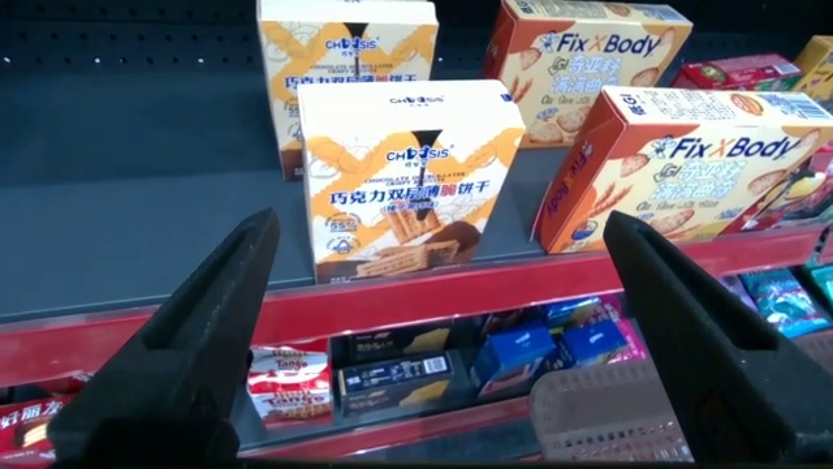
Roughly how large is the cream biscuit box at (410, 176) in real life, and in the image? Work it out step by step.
Physical span ≈ 11.8 cm
Edge pixels: (304, 184), (508, 169)
Apparent span = √((508 - 304)² + (184 - 169)²) = 205 px
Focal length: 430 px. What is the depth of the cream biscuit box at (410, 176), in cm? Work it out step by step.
Distance = focal length · physical span / apparent span = 430 · 11.8 / 205 = 24.8 cm
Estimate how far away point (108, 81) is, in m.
0.426
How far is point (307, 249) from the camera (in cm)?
33.0
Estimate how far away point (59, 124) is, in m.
0.381
